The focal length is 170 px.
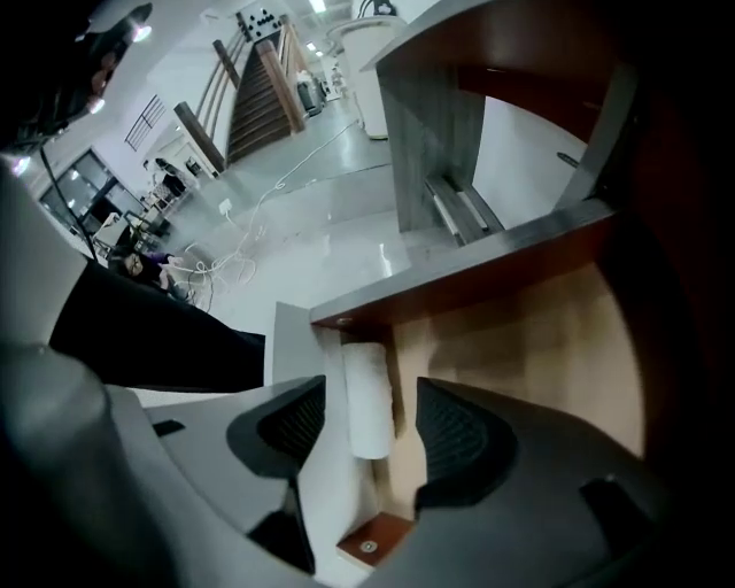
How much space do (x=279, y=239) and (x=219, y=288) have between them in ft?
1.944

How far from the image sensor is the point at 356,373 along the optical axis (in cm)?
13.0

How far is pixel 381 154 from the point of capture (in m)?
0.838

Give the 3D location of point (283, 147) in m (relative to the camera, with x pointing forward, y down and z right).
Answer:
(1.441, -1.580, -0.977)

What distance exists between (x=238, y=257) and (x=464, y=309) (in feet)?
5.020

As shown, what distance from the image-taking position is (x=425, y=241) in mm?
872

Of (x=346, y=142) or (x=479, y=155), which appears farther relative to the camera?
(x=346, y=142)

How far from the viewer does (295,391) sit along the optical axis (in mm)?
72

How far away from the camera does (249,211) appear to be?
2.825 feet

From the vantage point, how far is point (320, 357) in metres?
0.126

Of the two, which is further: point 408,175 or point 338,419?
point 408,175

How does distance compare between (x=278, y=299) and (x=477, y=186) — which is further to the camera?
(x=278, y=299)

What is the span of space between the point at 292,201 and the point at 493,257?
1.072 metres

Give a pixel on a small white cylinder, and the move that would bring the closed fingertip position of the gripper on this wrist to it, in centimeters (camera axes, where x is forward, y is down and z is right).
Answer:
[371, 402], offset (1.5, 3.3, 0.6)

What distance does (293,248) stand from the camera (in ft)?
3.407

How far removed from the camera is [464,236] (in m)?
0.491

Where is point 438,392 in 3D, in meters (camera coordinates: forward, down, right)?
(0.076, 0.049, 0.032)

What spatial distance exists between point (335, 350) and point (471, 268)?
11.7 cm
